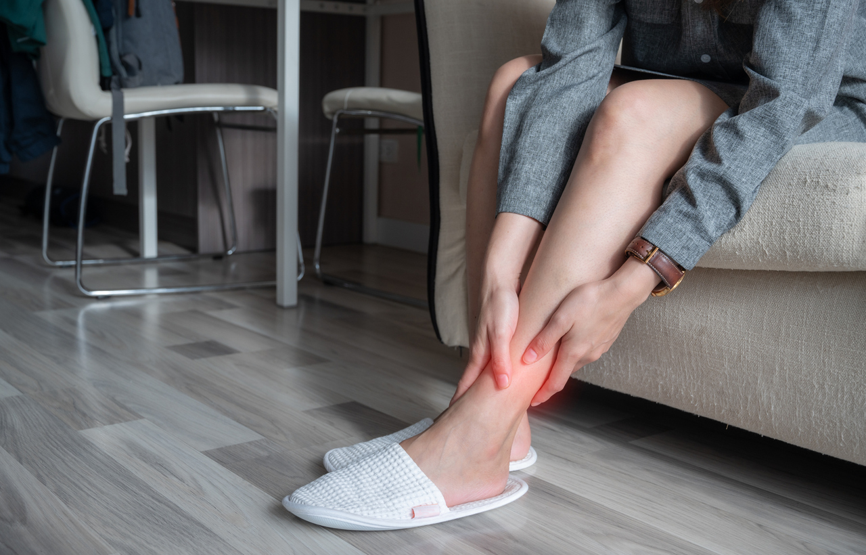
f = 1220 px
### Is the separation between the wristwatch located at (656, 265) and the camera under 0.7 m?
no

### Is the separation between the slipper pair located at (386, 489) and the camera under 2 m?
yes

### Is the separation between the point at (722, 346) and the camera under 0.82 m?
no

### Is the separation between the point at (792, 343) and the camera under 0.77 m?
no

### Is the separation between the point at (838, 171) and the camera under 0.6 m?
no

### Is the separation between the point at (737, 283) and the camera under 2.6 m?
yes

